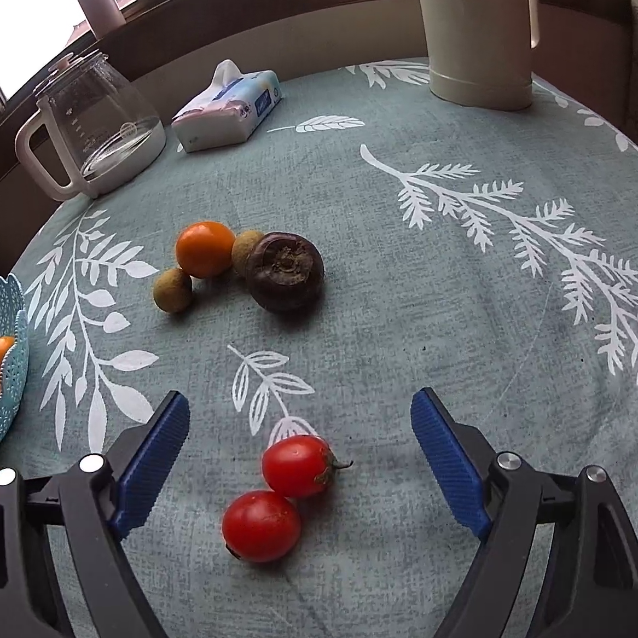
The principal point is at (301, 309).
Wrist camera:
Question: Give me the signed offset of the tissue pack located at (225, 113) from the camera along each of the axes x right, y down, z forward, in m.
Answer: [-0.079, -0.202, 0.313]

